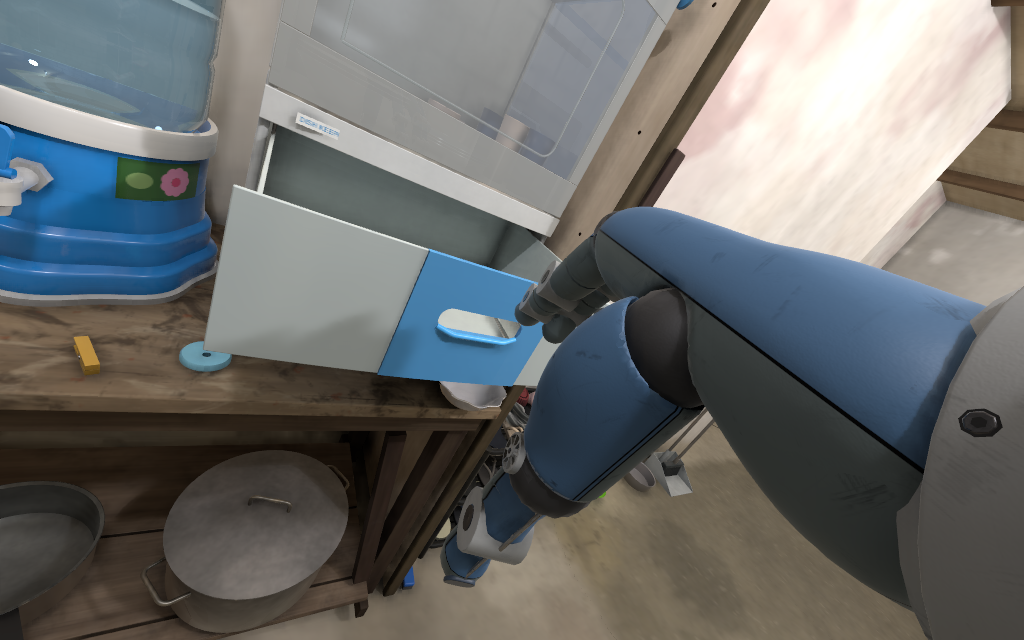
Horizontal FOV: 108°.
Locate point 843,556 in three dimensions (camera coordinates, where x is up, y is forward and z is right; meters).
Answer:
(-0.047, 0.074, 0.065)

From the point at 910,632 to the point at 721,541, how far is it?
4.319ft

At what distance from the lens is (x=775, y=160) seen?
1.294 meters

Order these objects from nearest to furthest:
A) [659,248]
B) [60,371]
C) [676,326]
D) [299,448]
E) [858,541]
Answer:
[858,541] → [676,326] → [659,248] → [60,371] → [299,448]

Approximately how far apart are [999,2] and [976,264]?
8.020 ft

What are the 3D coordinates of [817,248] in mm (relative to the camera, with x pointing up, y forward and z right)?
(339, 1769, 1448)

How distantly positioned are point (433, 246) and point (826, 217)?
1814 millimetres

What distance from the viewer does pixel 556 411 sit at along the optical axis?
0.129 metres

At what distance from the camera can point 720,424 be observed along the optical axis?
92mm

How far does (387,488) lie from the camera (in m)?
0.866

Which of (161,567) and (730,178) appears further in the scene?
(730,178)

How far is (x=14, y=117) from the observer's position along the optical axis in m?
0.405

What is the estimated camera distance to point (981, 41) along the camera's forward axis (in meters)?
1.391

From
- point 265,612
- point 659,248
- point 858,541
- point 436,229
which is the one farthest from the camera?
point 265,612

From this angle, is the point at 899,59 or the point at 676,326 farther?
the point at 899,59

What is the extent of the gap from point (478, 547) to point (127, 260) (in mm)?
669

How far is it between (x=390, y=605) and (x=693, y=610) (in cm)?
127.8

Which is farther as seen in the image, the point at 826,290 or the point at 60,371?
the point at 60,371

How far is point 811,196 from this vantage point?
1506 mm

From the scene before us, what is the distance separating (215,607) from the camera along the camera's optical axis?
2.361ft

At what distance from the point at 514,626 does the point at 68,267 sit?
4.532ft

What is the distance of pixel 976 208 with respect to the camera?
283.2 centimetres

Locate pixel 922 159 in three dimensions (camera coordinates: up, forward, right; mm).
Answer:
(732, 1702, 1872)
